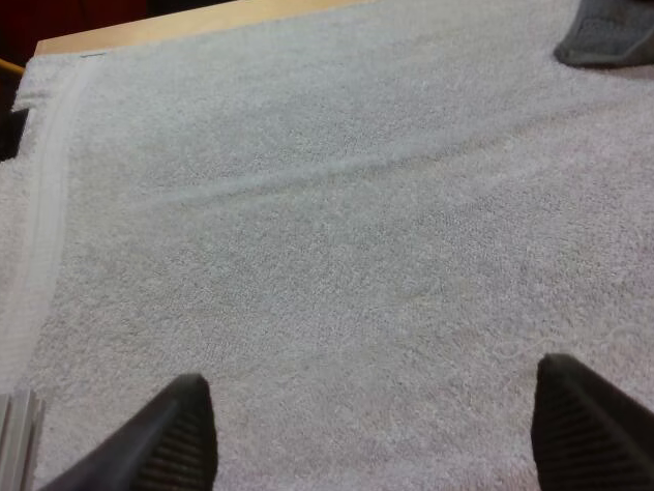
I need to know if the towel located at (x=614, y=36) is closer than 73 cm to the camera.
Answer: Yep.
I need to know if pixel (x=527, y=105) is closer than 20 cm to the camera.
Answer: Nope.
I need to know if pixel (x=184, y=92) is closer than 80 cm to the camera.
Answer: Yep.
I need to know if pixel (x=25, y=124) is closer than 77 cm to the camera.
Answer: Yep.
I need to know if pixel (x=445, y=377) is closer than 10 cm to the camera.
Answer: Nope.
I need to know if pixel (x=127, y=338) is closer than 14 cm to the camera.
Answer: Nope.
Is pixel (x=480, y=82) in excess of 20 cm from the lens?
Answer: Yep.
